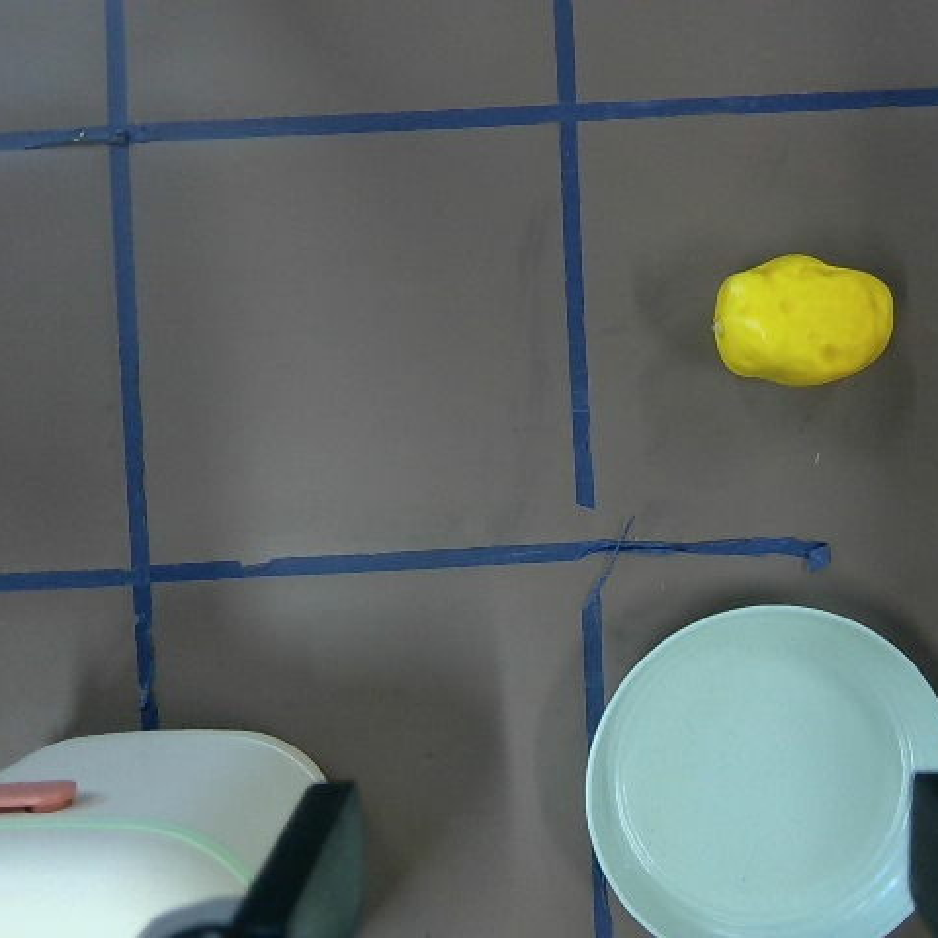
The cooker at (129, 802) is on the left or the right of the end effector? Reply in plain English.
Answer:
With the gripper as reference, the cooker at (129, 802) sits to the left.
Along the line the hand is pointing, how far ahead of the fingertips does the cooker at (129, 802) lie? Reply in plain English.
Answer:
Ignoring sideways offset, the cooker at (129, 802) is ahead of the fingertips along the approach axis by 19.5 centimeters.
